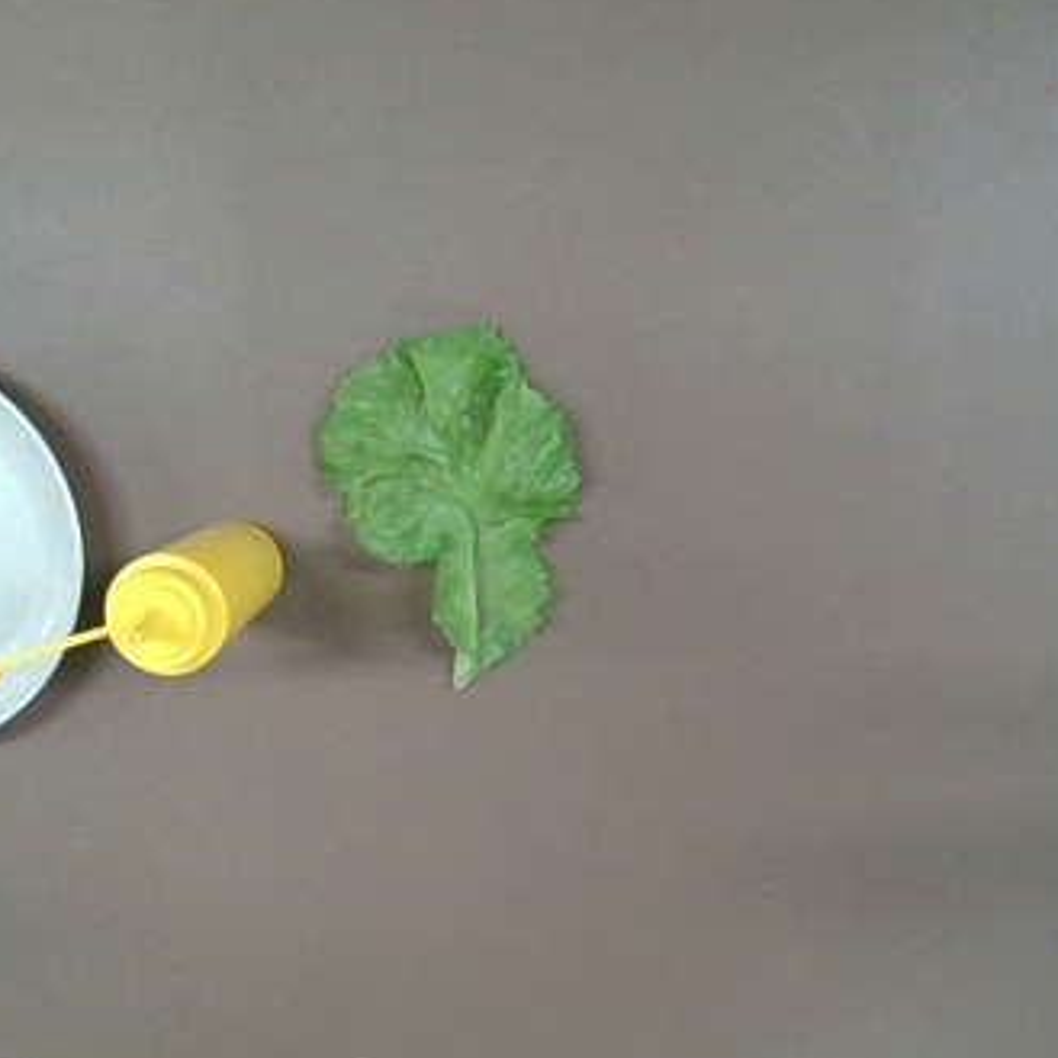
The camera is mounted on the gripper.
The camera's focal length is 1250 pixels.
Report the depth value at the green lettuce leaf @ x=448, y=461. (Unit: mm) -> About 588 millimetres.
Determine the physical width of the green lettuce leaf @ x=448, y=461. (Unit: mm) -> About 107 millimetres.
